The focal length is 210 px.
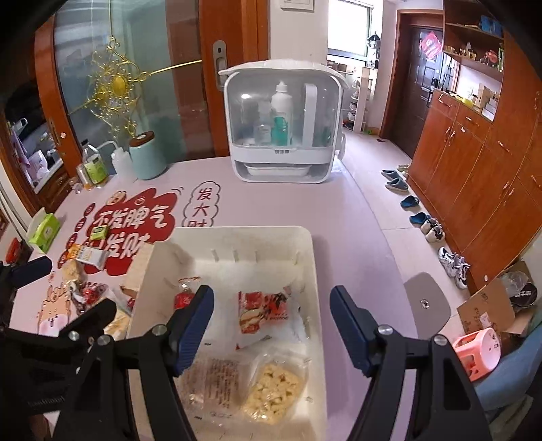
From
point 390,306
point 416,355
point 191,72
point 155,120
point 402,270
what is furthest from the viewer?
point 402,270

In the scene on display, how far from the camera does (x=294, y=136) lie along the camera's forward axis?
420mm

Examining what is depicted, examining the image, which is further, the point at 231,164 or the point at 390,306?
the point at 231,164

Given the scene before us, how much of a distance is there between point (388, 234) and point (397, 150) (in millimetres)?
1685

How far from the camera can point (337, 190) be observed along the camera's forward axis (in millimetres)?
490

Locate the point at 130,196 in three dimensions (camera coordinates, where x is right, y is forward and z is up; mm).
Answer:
(-418, 503, 109)

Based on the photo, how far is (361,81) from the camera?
6.651 feet

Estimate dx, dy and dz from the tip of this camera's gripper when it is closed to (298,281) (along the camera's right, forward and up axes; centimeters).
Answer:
(4.3, 20.1, -4.2)

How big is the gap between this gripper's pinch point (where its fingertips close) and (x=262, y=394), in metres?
0.174

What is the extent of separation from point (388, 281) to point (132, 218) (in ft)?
1.939

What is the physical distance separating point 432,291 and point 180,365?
0.867m

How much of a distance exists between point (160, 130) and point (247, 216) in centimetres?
46.0

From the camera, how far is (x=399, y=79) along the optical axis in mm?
1761

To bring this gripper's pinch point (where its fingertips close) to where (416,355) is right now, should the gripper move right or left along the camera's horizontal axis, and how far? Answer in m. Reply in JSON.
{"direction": "right", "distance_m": 0.058}

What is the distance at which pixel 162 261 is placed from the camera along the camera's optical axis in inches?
11.63

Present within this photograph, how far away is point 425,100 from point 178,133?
2.620m

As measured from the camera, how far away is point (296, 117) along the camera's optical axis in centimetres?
39.4

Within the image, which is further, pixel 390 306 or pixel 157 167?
pixel 157 167

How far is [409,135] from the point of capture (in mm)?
2044

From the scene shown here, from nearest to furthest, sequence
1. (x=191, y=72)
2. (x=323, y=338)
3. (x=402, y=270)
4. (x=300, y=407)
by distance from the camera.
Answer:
(x=300, y=407) → (x=323, y=338) → (x=191, y=72) → (x=402, y=270)

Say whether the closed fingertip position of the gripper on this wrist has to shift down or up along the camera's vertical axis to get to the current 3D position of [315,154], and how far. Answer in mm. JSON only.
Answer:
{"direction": "up", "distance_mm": 210}

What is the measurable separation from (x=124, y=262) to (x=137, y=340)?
0.384 metres

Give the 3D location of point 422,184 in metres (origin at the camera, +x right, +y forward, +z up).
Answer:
(1.379, 1.482, 0.445)

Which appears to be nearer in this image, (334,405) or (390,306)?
(334,405)

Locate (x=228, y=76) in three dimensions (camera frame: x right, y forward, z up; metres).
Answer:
(-0.087, 0.326, 0.320)

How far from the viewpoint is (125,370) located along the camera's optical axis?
2.27 inches

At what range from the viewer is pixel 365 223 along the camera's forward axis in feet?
1.369
